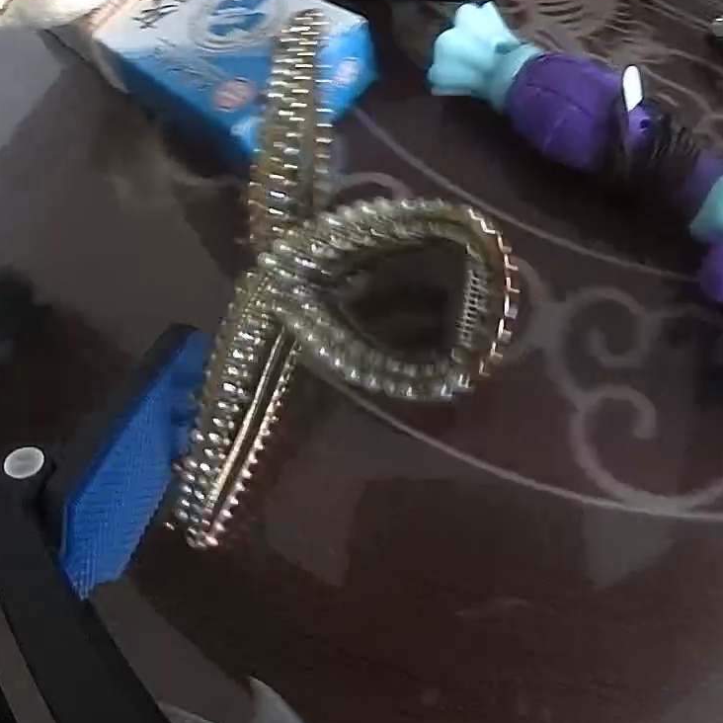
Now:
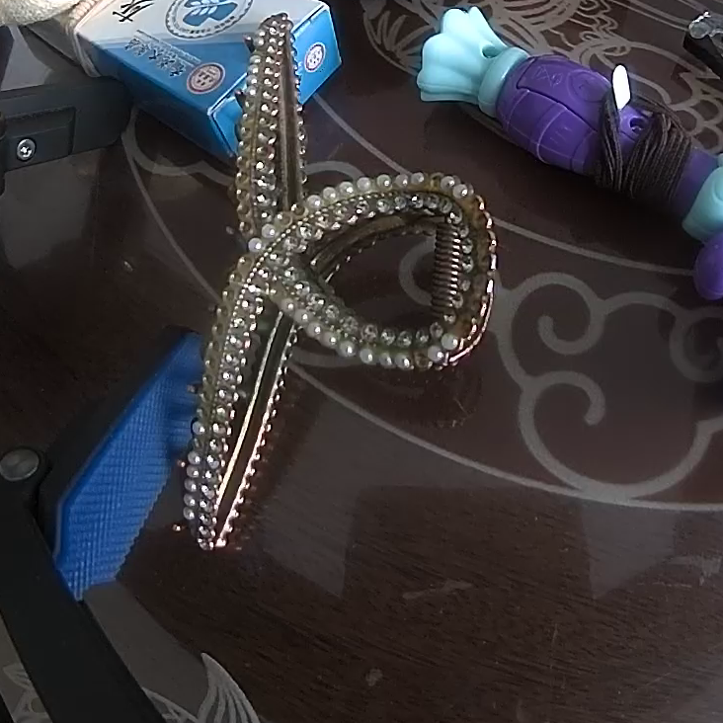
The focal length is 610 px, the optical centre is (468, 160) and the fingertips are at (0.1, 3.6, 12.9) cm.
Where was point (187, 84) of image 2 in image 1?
[212, 99]
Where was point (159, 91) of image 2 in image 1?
[183, 105]
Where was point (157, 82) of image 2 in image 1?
[181, 96]
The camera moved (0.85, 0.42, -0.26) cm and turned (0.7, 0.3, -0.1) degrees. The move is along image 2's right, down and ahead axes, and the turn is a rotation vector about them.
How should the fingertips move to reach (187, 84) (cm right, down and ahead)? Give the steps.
In image 1: (212, 99)
Lens distortion: too large to triangulate
Estimated depth: about 12.2 cm
Right of the camera: about -6.1 cm
Down from the camera: about -1.6 cm
Offset = (right, down, depth) - fingertips = (-6.1, -1.6, 12.2) - (0.1, 3.6, 12.9) = (-6.2, -5.2, -0.7) cm
Between the fingers? no
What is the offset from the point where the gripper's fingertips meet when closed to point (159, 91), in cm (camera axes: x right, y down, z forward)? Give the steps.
In image 1: (183, 105)
Lens distortion: too large to triangulate
Estimated depth: about 12.4 cm
Right of the camera: about -7.0 cm
Down from the camera: about -1.5 cm
Offset = (right, down, depth) - fingertips = (-7.0, -1.5, 12.4) - (0.1, 3.6, 12.9) = (-7.1, -5.1, -0.5) cm
Between the fingers? no
